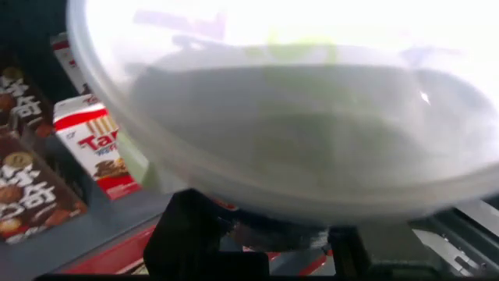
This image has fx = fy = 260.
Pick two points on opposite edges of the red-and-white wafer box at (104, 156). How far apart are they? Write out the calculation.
Real size ≈ 14.0 cm
Endpoints: (67, 100), (129, 193)
Apparent size = √((129 − 67)² + (193 − 100)²) = 112 px
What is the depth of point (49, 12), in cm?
36.9
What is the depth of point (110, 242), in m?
0.310
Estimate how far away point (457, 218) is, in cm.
45.9
